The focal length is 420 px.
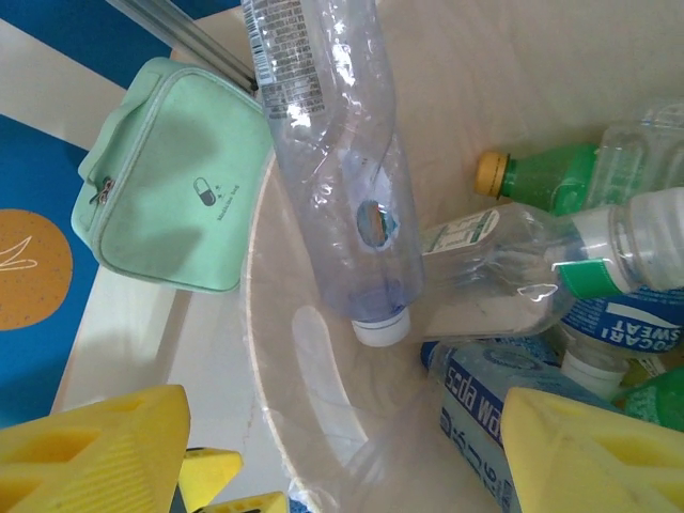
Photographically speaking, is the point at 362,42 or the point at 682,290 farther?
the point at 682,290

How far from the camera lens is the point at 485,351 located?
218 mm

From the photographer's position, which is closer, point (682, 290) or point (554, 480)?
point (554, 480)

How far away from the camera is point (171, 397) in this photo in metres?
0.085

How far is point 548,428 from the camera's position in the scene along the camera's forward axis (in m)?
0.075

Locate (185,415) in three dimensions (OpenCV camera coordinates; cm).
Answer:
(-3.4, 3.5, 9.3)

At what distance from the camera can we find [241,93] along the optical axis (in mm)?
501

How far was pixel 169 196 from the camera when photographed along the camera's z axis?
486 mm

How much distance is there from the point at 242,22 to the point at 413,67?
0.517m

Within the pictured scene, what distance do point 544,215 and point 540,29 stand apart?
92mm

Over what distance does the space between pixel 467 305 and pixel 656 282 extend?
0.279ft

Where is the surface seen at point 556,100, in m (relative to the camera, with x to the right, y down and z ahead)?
(0.129, -0.093, 0.248)

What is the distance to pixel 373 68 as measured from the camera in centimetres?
15.6

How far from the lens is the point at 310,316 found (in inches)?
8.23

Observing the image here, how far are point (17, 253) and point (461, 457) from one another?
0.598 m

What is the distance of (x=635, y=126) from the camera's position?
210 mm

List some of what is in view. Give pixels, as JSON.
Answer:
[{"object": "clear bottle", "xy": [331, 160]}]

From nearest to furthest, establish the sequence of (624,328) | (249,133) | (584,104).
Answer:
(624,328)
(584,104)
(249,133)
